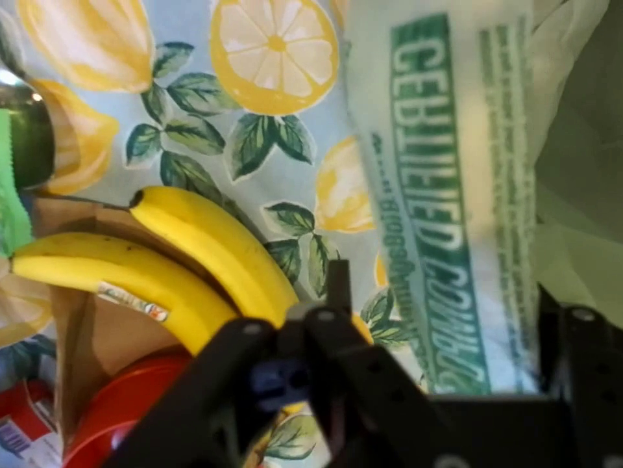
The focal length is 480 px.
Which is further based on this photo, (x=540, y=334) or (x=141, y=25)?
(x=141, y=25)

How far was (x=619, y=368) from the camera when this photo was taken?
0.093 meters

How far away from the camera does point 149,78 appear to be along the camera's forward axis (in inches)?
11.40

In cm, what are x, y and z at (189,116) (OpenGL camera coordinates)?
(-7.4, 7.2, -29.7)

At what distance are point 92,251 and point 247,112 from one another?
123 millimetres

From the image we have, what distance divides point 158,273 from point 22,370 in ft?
0.420

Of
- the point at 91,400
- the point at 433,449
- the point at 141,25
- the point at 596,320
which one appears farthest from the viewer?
the point at 91,400

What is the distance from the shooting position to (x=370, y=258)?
1.096 feet

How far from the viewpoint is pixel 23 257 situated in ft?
0.892

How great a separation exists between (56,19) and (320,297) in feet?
0.755

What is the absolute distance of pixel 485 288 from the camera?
4.85 inches

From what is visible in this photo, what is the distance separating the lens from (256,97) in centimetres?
29.8

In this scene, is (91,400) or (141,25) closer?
(141,25)

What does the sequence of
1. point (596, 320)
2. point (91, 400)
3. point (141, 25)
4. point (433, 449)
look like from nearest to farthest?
point (433, 449), point (596, 320), point (141, 25), point (91, 400)

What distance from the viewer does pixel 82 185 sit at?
1.005 ft

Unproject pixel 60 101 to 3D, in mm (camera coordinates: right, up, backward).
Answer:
(-147, 78, -290)

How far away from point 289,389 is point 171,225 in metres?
0.181

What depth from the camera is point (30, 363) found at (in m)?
0.332

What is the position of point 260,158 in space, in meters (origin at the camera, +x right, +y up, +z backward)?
(-0.032, 0.048, -0.309)

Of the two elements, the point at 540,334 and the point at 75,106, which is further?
the point at 75,106

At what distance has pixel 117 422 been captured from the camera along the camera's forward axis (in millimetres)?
272

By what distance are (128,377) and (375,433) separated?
26.9 centimetres
